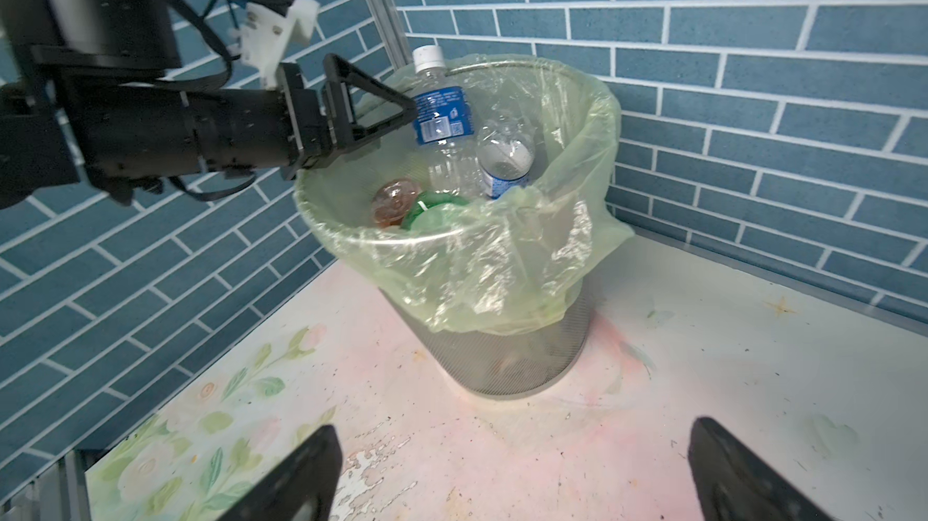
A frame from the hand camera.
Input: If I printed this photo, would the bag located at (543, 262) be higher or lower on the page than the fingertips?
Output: higher
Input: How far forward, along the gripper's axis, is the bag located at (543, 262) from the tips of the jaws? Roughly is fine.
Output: approx. 15cm
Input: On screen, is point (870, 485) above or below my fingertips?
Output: below
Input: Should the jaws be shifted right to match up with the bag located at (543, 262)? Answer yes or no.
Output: yes
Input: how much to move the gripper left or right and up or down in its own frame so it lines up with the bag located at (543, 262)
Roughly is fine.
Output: 3cm to the right, 4cm down
